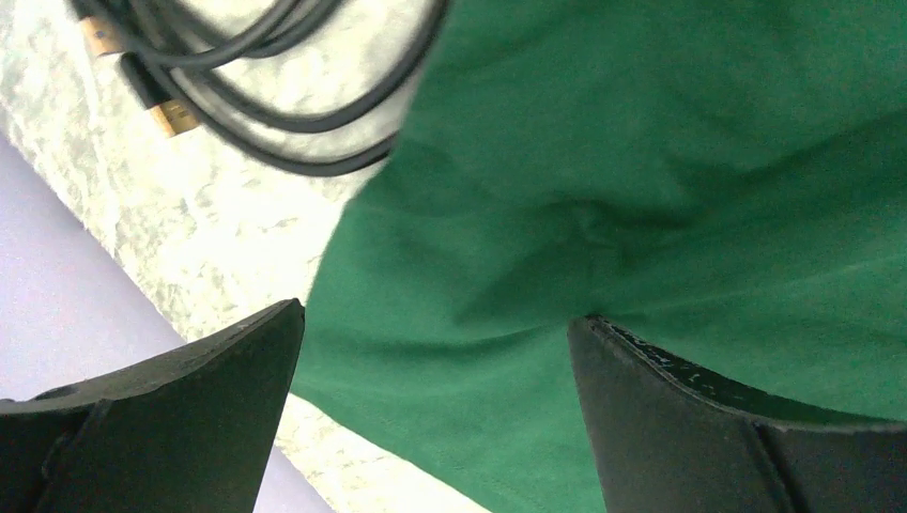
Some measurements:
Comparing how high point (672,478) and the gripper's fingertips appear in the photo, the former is lower.
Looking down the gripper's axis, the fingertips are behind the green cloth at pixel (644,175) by 0.6in.
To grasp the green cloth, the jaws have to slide right.
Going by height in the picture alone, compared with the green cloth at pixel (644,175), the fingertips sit lower.
